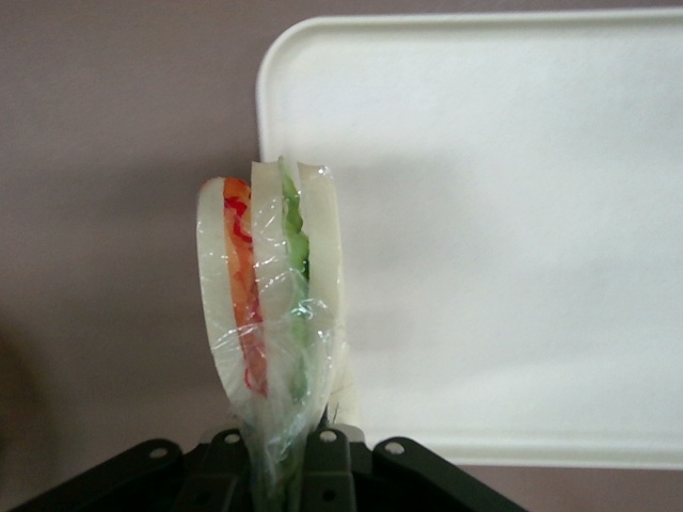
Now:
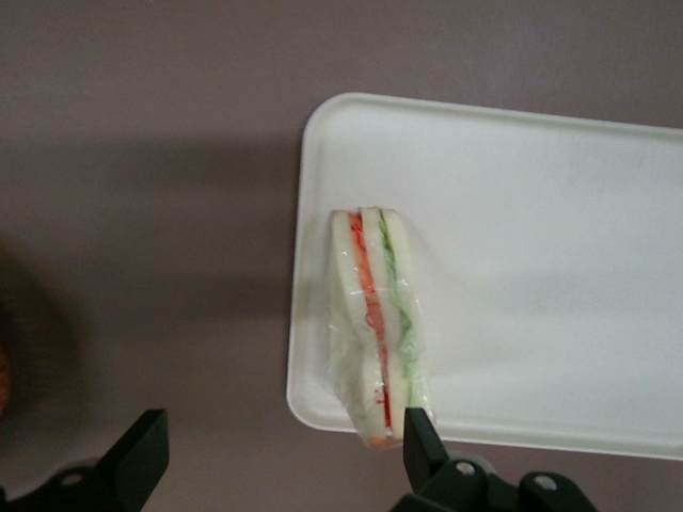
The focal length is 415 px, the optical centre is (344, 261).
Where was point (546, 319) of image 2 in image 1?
[608, 299]
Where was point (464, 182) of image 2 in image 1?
[479, 126]
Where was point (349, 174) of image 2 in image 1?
[325, 132]
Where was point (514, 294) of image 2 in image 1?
[561, 271]
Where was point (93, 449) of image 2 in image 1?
hidden
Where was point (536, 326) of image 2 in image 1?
[594, 310]
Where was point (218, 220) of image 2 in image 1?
[170, 210]
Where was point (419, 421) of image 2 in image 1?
on the gripper
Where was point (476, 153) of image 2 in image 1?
[491, 83]
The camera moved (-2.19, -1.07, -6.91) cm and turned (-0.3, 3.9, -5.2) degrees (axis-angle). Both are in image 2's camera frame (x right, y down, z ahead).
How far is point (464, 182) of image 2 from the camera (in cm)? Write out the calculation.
Match in image 1: (479, 126)
Lens distortion: small
Corrected for the turn = (479, 126) rotated by (0.3, -3.9, 5.2) degrees = (460, 138)
Shift in y = 138 − 182 = -44 px
Pixels from centre = 138 − 261 = -123 px
Depth = (focal length × move down − pixels from centre × move ahead) / shift = (415 × (-1.07) − (-123) × (-6.91)) / (-44) = (-444.05 − 849.93) / (-44) = -1293.98 / (-44) = 29.4 cm
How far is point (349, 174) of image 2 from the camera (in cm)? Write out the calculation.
Match in image 1: (325, 132)
Lens distortion: small
Corrected for the turn = (325, 132) rotated by (0.3, -3.9, 5.2) degrees = (309, 127)
Shift in y = 127 − 174 = -47 px
Pixels from centre = 127 − 261 = -134 px
Depth = (focal length × move down − pixels from centre × move ahead) / shift = (415 × (-1.07) − (-134) × (-6.91)) / (-47) = (-444.05 − 925.94) / (-47) = -1369.99 / (-47) = 29.1 cm
